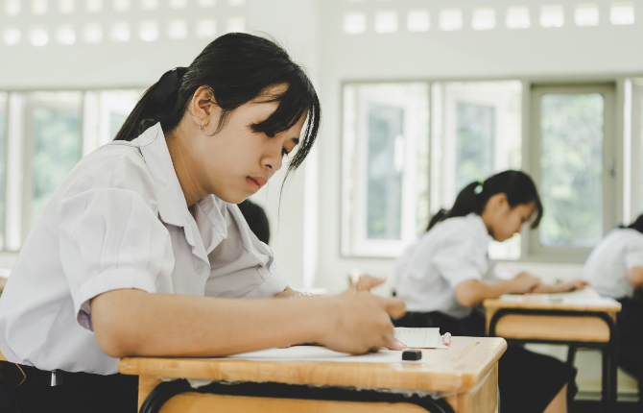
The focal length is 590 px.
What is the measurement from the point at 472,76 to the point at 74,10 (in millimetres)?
3312

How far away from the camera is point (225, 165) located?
1019 mm

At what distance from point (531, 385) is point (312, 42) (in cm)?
323

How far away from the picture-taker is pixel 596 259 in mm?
3557

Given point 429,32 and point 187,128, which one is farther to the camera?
point 429,32

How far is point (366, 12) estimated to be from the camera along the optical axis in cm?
464

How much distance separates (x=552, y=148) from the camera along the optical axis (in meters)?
4.53

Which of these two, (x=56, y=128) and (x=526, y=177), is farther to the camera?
(x=56, y=128)

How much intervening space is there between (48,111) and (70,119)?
20 cm

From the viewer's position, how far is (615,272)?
3.41m

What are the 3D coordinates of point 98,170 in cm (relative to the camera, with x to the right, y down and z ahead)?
(-33, -5, 87)

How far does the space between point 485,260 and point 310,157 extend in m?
2.04

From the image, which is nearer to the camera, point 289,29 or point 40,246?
point 40,246

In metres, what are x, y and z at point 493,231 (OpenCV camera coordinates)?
(0.78, 0.12, 2.69)

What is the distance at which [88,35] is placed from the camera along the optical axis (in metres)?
4.93

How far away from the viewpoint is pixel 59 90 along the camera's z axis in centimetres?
495

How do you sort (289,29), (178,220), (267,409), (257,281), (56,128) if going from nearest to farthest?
(267,409)
(178,220)
(257,281)
(289,29)
(56,128)

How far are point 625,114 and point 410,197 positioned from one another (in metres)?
1.67

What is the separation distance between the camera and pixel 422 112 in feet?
15.2

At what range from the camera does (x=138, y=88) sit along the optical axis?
488cm

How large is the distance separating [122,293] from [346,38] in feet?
13.7

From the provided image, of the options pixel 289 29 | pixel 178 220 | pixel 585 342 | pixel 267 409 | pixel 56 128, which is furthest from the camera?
pixel 56 128

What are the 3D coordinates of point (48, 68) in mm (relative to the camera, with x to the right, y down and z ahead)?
(-2294, -1157, 4965)
